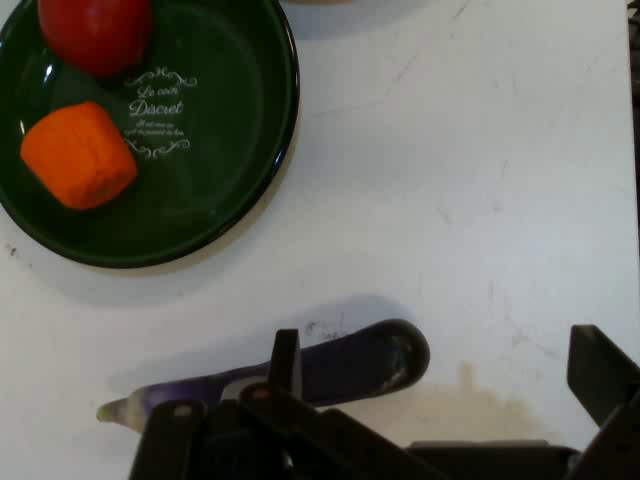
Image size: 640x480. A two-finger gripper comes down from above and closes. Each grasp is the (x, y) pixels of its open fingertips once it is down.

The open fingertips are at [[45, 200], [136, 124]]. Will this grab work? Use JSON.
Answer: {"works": true}

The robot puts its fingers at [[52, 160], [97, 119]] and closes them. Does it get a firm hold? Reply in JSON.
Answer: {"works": false, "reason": "too_narrow"}

